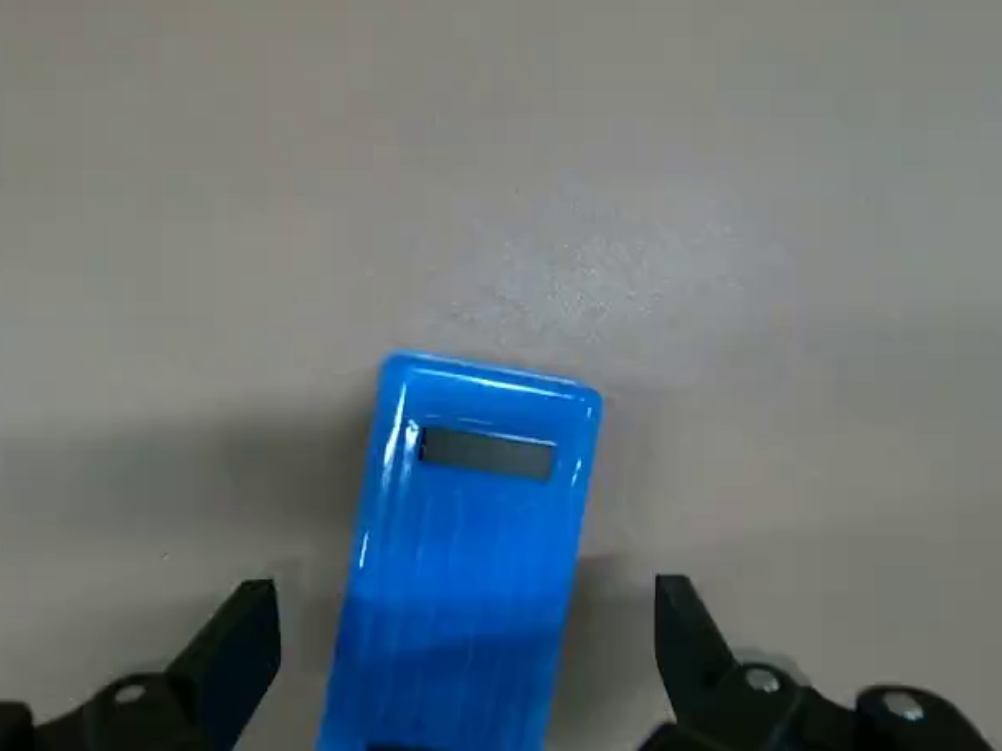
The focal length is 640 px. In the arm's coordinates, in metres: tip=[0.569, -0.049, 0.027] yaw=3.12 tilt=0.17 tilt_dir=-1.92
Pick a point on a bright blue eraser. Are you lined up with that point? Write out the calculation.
Bright blue eraser: at (474, 537)
Going straight down, the gripper lands at: (472, 581)
Error right in the image ≈ 0.001 m
Error up in the image ≈ 0.015 m
Image right, in the arm's axes = (cos(yaw), sin(yaw)) = (cos(3.12), sin(3.12)) = (-1.000, 0.022)
Image up, in the arm's axes = (-sin(yaw), cos(yaw)) = (-0.022, -1.000)
Move = error right × image right + error up × image up = 0.001 × (-1.000, 0.022) + 0.015 × (-0.022, -1.000) = (-0.001, -0.015) m
New position = tip + move = (0.569, -0.049) + (-0.001, -0.015) = (0.568, -0.064) m
Distance to move = √((-0.001)² + (-0.015)²) = 0.015 m
Lined up (within 0.02 m)? 0.015 < 0.02, so yes
